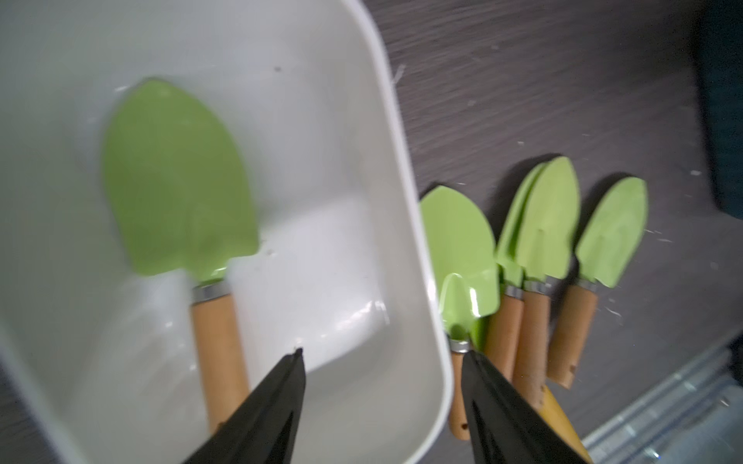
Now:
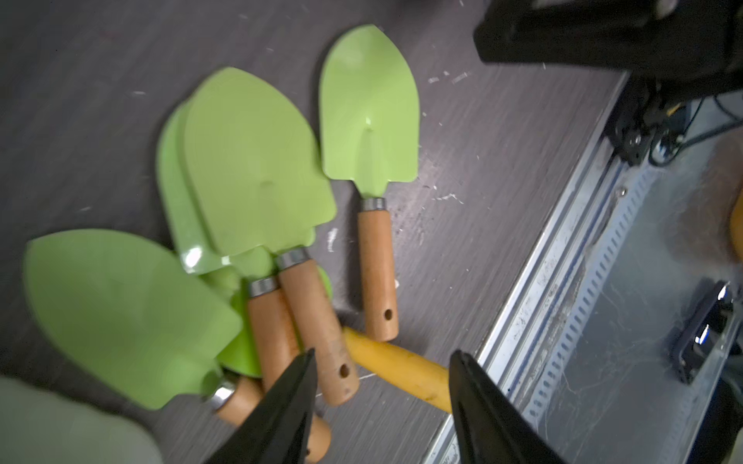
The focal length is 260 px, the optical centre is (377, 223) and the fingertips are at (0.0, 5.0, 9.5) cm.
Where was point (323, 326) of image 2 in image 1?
[543, 346]
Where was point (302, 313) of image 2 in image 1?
[532, 327]
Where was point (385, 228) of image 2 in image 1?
[591, 306]
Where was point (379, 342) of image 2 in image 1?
[549, 383]
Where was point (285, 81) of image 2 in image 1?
[581, 180]
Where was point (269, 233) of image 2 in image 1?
[530, 262]
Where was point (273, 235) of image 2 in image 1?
[531, 265]
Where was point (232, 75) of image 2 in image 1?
[564, 162]
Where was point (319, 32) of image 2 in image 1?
[613, 165]
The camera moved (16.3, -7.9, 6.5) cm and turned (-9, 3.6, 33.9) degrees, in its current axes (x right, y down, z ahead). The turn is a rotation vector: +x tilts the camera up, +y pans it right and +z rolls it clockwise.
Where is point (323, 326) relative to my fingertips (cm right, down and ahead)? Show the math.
Match in image 1: (543, 346)
Lens distortion: small
Corrected for the turn = (543, 346) rotated by (9, -3.6, -33.9) degrees = (543, 199)
Parallax in x = 543 - 323 = 220 px
Pixels from centre = 543 - 377 = 166 px
Depth = (focal length * move right - pixels from centre * move ahead) / parallax = (260 * 16.3 - 166 * 6.5) / 220 = (4238 - 1079) / 220 = 3159 / 220 = 14.4 cm
Right of the camera: about -3.0 cm
Down from the camera: about 5.4 cm
From the fingertips = (right, down, depth) - fingertips = (-3.0, 5.4, 14.4) - (0.0, 5.0, 9.5) = (-3.0, 0.4, 4.9) cm
Between the fingers? no
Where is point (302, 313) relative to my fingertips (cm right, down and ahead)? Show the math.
Match in image 1: (532, 327)
Lens distortion: small
Corrected for the turn = (532, 327) rotated by (9, -3.6, -33.9) degrees = (527, 190)
Parallax in x = 527 - 302 = 225 px
Pixels from centre = 527 - 377 = 150 px
Depth = (focal length * move right - pixels from centre * move ahead) / parallax = (260 * 16.3 - 150 * 6.5) / 225 = (4238 - 975) / 225 = 3263 / 225 = 14.5 cm
Right of the camera: about -4.2 cm
Down from the camera: about 4.7 cm
From the fingertips = (right, down, depth) - fingertips = (-4.2, 4.7, 14.5) - (0.0, 5.0, 9.5) = (-4.2, -0.3, 5.0) cm
Between the fingers? no
